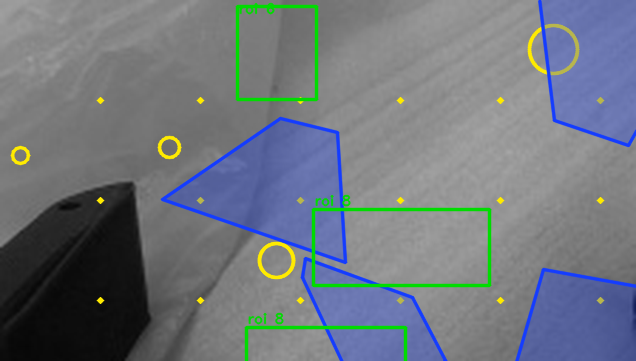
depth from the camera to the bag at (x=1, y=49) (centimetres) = 11.0
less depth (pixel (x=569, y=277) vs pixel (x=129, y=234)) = pixel (x=129, y=234)
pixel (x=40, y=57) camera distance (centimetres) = 10.9
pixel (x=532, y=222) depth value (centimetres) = 10.9
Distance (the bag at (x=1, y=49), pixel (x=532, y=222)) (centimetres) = 9.9
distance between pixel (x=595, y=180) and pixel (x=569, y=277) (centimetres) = 2.1
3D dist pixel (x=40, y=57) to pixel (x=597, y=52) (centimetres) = 10.9
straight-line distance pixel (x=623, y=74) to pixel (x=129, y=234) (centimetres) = 10.2
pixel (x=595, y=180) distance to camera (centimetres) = 11.3
